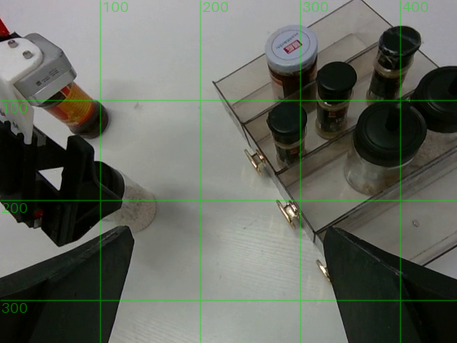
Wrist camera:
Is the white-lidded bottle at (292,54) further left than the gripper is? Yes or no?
No.
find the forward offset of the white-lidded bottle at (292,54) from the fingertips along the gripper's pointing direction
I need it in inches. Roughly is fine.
11
